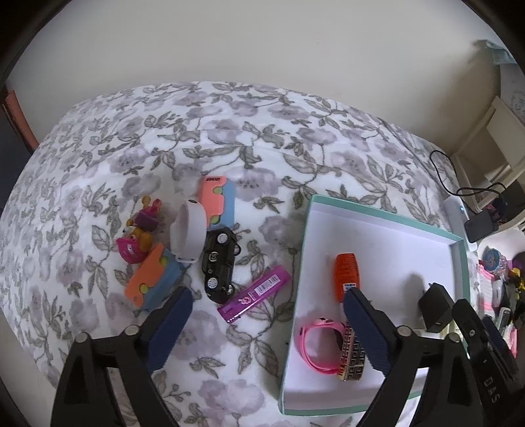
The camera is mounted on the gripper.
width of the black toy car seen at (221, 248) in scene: 3.0cm.
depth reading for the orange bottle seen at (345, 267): 19.5cm.
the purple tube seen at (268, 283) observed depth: 19.4cm.
